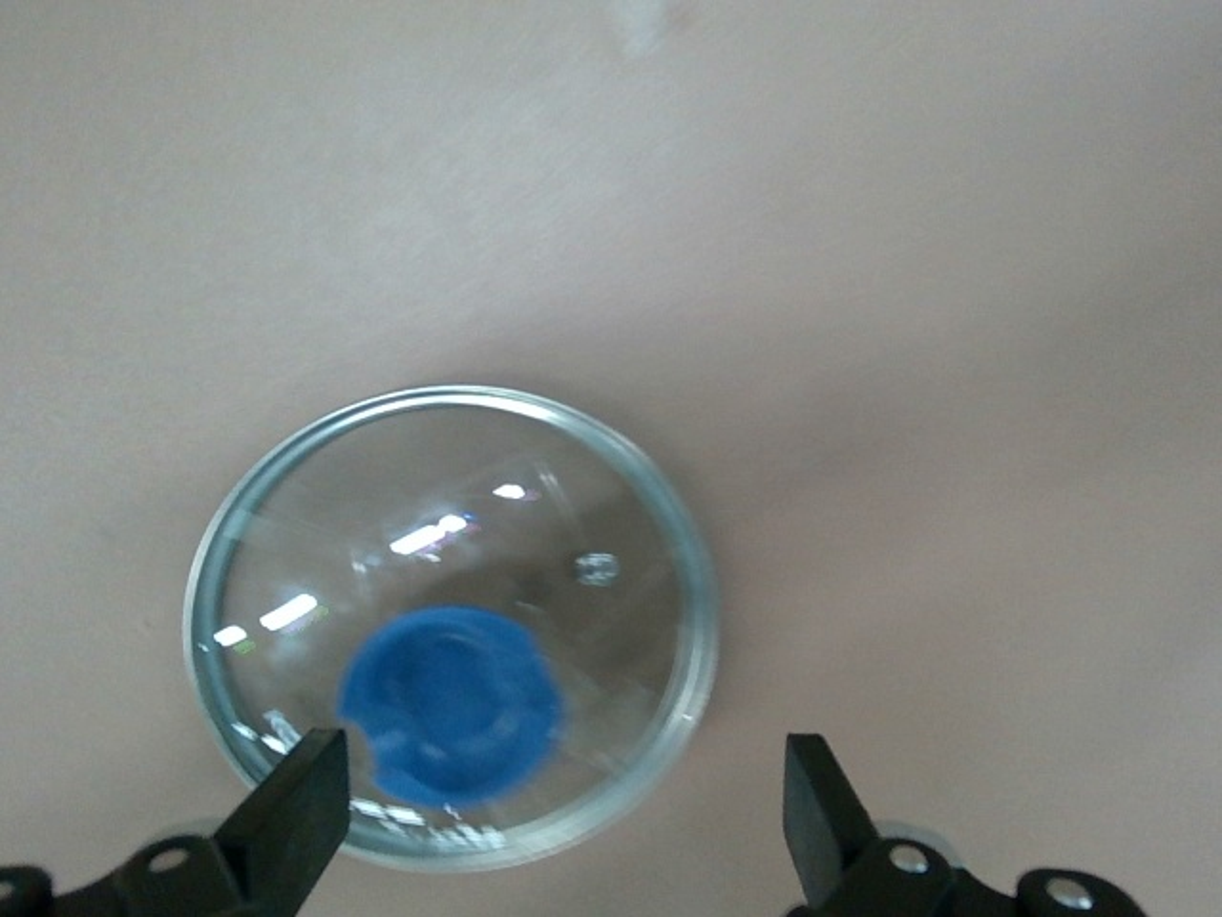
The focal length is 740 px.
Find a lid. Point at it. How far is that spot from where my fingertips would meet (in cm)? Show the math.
Where the fingertips would meet: at (570, 746), depth ~ 16.4 cm
Lid: at (455, 574), depth ~ 24.5 cm
Forward = object depth - fingertip depth = 24.5 - 16.4 = 8.1 cm
Right of the fingertips ~ -4.3 cm
Down from the fingertips ~ -2.7 cm
Total distance = sqrt(forward**2 + right**2 + down**2) = sqrt(8.1**2 + (-4.3)**2 + (-2.7)**2) = 9.6 cm
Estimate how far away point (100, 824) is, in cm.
24.7
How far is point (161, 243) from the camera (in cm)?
21.5
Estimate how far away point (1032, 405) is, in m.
0.266
